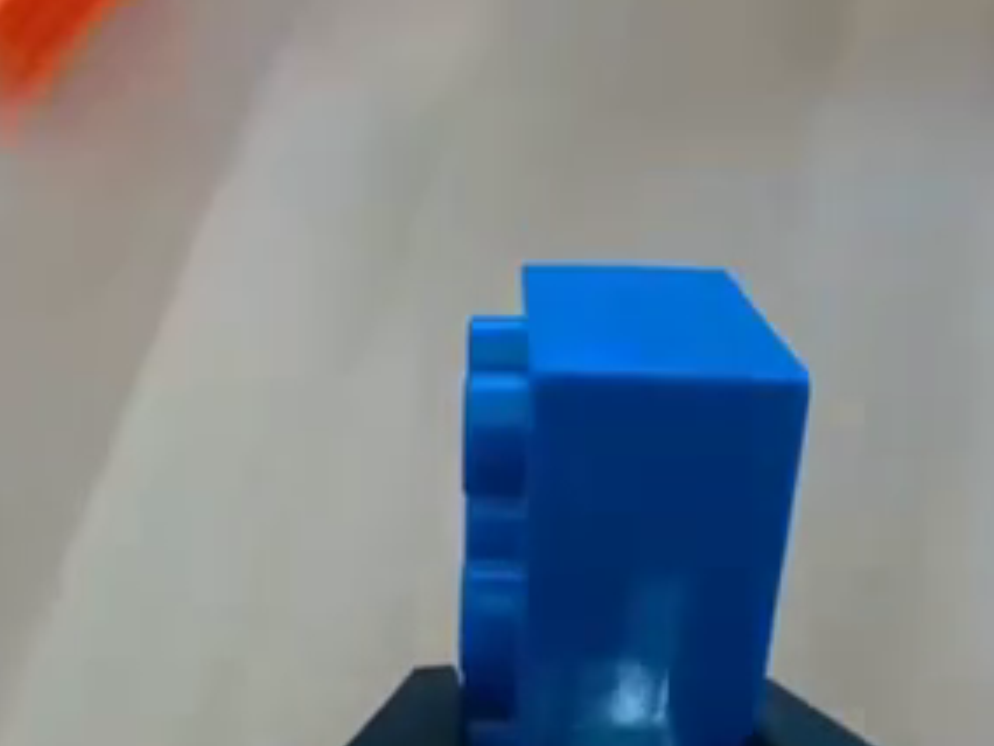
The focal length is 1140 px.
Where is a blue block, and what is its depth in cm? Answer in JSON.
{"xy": [631, 387], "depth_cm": 7.9}
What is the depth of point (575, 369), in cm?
7.9
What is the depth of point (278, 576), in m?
0.263
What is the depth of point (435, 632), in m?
0.265
